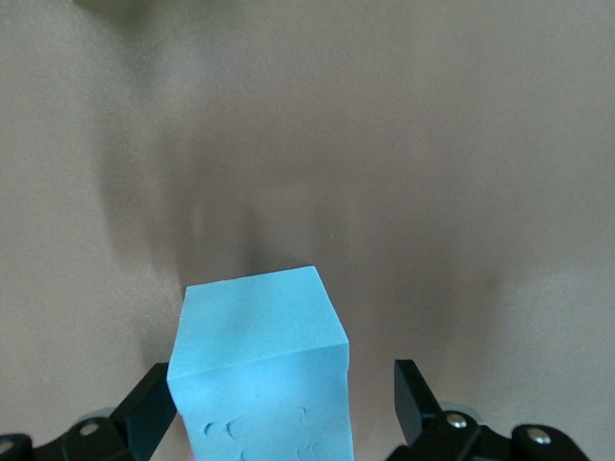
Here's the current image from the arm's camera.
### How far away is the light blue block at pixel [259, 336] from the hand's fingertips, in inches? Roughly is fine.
2

